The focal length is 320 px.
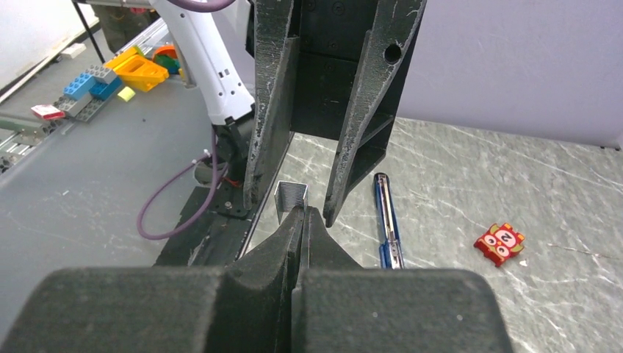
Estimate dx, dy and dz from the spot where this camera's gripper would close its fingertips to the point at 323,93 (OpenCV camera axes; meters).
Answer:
(0.009, -0.066, 0.037)

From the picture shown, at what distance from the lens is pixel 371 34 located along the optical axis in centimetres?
14.5

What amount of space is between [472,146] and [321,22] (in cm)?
60.8

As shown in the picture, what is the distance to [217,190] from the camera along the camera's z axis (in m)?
0.57

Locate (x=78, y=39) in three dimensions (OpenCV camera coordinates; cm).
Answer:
(-197.7, -112.0, 260.7)

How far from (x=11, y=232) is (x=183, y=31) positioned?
445 mm

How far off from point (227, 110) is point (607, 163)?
0.76m

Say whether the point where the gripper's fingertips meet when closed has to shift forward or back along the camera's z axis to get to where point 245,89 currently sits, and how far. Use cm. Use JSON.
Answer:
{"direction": "forward", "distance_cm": 33.7}

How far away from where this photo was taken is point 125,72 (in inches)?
29.73

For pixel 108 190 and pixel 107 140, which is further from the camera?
pixel 107 140

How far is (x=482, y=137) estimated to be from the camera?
2.288 ft

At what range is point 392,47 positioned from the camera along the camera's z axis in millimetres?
145

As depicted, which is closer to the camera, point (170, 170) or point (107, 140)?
point (170, 170)

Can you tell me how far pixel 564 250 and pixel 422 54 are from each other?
1.455ft

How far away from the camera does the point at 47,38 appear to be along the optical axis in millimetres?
2391

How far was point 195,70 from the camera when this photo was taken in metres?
0.45

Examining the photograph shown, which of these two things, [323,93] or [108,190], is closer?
[323,93]

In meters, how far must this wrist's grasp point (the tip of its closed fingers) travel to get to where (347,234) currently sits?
0.39

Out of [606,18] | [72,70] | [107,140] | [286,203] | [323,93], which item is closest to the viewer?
[286,203]

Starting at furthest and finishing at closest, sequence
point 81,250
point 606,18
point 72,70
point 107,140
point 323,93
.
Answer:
point 72,70 → point 107,140 → point 606,18 → point 81,250 → point 323,93

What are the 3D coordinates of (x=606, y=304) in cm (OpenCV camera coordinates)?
(41.9, 18.8, 45.7)

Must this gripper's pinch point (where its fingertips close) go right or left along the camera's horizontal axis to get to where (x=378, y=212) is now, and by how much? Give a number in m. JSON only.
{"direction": "right", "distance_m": 0.113}

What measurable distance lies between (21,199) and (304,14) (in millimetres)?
671

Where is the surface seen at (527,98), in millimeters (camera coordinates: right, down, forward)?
(455, -166, 685)

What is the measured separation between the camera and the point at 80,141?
668 millimetres

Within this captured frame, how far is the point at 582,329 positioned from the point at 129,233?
0.69 metres

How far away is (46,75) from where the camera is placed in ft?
7.50
